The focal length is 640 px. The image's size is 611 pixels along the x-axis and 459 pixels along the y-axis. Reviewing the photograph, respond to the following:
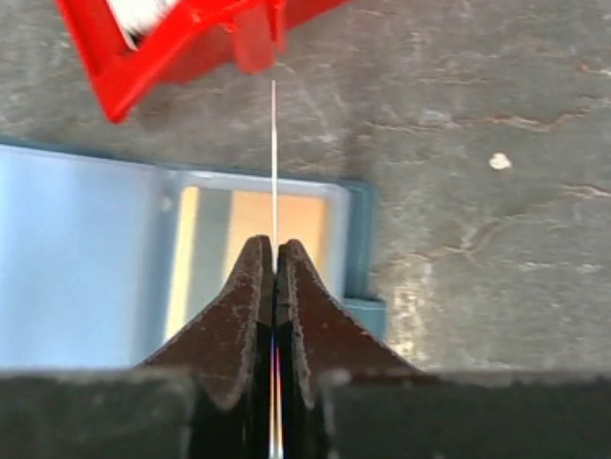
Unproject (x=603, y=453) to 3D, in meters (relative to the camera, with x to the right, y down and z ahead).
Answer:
(0.015, 0.011, 0.033)

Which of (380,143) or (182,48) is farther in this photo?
(380,143)

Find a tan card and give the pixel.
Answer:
[254, 228]

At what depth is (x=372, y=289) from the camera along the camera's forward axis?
0.802 feet

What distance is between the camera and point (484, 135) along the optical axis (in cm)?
24.6

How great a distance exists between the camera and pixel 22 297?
22.5 centimetres

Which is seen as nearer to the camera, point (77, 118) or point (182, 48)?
point (182, 48)

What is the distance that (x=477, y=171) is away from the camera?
24.6cm

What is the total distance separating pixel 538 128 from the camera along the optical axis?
24.6cm

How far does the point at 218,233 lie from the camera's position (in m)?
0.23

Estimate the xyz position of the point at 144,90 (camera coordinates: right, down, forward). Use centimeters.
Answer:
(-5.0, -4.3, 19.5)

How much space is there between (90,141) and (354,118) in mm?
102

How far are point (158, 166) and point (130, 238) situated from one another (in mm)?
29

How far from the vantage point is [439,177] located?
9.66 inches

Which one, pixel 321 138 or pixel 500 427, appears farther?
pixel 321 138

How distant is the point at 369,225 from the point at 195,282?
0.07 metres

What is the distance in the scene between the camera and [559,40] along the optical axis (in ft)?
0.81

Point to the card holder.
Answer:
(49, 253)
